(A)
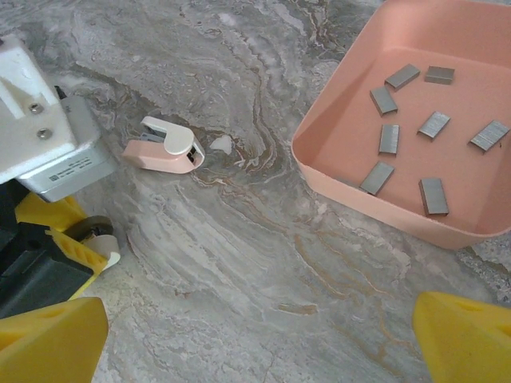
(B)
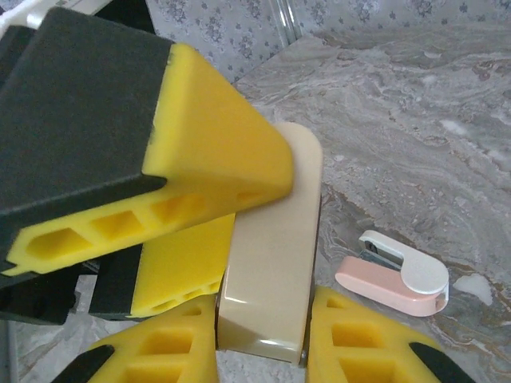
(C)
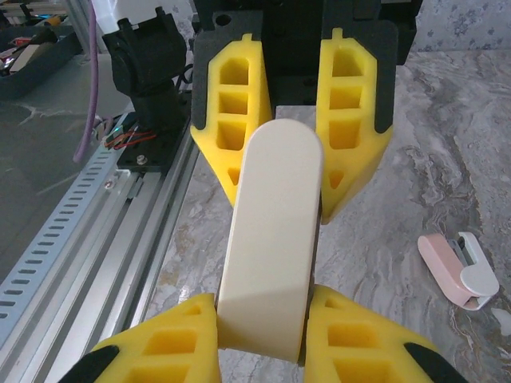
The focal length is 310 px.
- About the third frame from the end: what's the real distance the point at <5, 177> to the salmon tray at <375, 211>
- From the point at <5, 177> to the salmon tray at <375, 211> it is 19.1 cm.
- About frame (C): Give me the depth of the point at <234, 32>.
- The range from the camera to the point at <234, 32> is 11.6 cm.
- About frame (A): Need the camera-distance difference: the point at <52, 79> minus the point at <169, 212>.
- How much farther the point at <52, 79> is than the point at <169, 212> from the camera: 12.2 cm.
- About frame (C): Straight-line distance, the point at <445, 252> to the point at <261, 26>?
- A straight line from the point at <445, 252> to the point at <261, 26> would be 24.2 cm long.
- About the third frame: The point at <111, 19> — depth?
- The distance between the lens and the point at <111, 19> is 33.0 cm.
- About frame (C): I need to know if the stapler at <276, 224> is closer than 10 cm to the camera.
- yes
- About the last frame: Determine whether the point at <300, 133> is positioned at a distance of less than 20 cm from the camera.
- yes
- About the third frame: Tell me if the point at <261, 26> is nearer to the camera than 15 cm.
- yes
